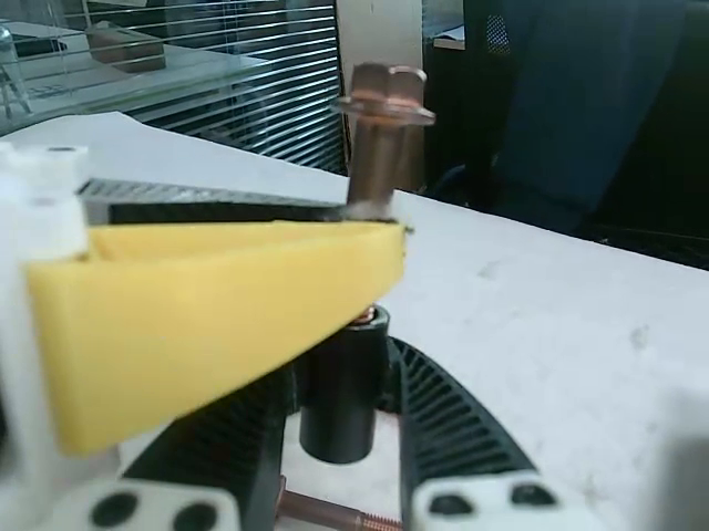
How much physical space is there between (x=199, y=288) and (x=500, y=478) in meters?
0.056

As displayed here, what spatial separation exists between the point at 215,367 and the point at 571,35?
403 mm

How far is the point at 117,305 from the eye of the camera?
6.2 cm

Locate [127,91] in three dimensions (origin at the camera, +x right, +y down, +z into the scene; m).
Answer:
(-0.387, -0.292, 0.884)

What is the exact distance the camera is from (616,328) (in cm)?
33.0

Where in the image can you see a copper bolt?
(383, 131)

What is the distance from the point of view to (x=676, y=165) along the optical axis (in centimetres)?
41.4

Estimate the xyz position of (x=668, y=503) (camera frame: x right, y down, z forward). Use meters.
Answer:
(0.145, 0.112, 0.228)

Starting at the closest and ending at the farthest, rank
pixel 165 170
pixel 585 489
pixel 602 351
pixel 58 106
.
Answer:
pixel 585 489 < pixel 602 351 < pixel 165 170 < pixel 58 106

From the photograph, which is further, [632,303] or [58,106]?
[58,106]

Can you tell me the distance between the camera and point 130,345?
0.208ft

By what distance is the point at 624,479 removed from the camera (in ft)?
0.783

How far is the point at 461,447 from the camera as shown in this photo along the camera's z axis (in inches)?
3.51

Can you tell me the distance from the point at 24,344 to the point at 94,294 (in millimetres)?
11

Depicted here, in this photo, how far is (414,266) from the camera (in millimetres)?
390

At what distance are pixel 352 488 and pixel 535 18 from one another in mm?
362

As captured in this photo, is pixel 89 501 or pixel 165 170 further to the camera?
pixel 165 170

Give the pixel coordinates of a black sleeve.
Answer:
(339, 389)

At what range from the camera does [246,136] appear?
1.101 meters
